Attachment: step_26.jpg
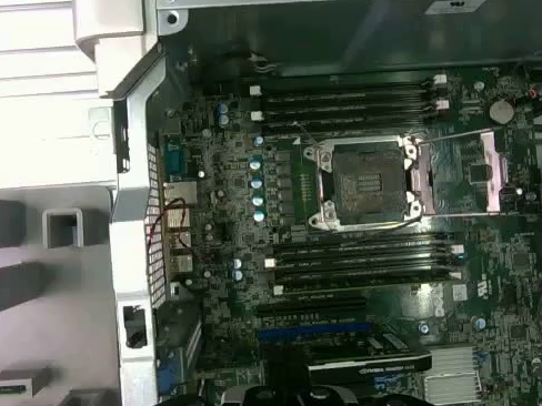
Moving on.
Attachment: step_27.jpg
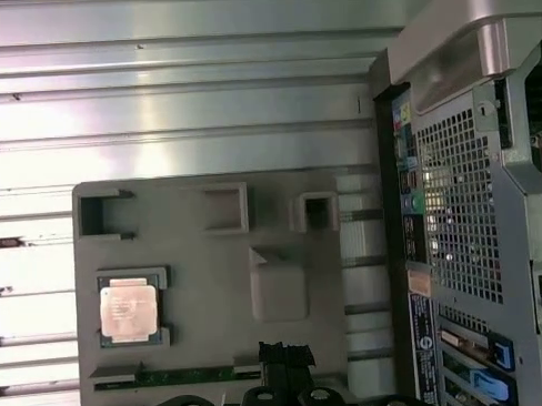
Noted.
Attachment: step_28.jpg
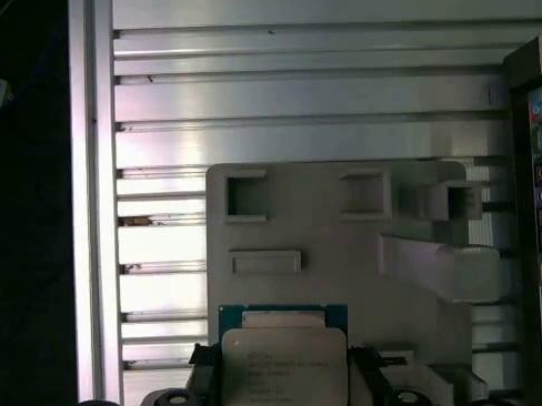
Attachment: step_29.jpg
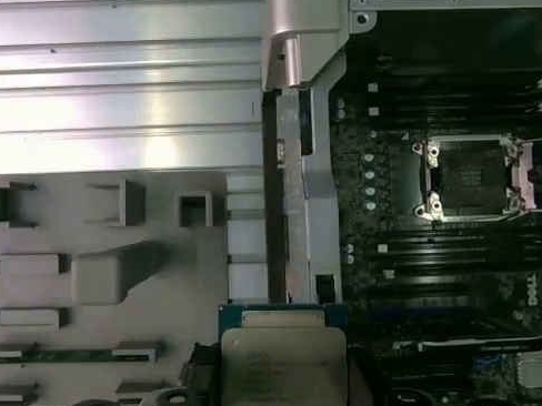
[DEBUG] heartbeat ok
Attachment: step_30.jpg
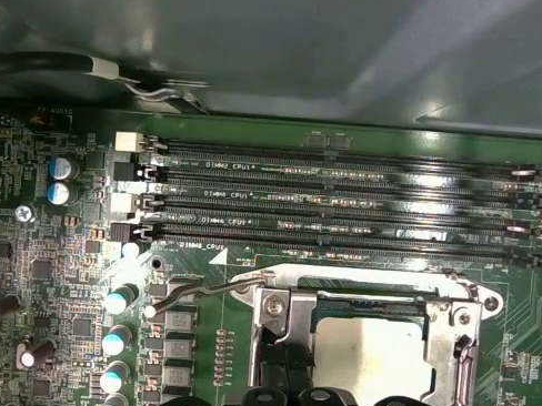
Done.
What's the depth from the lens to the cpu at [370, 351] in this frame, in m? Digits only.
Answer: 0.161
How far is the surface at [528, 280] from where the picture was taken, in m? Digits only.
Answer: 0.170
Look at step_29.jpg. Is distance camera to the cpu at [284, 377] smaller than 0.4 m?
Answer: Yep
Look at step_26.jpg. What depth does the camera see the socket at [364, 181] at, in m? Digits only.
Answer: 0.360
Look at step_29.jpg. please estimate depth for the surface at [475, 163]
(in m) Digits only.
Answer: 0.388
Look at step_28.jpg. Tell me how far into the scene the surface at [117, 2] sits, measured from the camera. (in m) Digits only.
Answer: 0.366
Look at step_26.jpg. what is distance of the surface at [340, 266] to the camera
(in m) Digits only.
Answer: 0.358
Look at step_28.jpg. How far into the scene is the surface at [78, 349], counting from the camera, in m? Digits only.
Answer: 0.356
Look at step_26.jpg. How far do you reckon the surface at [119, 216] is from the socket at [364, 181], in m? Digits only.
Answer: 0.215
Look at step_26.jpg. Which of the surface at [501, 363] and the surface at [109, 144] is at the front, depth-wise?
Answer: surface at [109, 144]
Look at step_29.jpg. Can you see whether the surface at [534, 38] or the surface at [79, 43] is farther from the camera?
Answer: surface at [79, 43]
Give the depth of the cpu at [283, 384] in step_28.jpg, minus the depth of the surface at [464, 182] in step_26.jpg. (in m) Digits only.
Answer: -0.223
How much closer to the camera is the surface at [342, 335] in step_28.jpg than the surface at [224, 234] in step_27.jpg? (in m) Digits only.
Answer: 0.214
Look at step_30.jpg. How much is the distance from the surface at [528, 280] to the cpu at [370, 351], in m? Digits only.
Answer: 0.068
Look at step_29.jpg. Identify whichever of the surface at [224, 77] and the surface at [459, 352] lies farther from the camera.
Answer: surface at [224, 77]
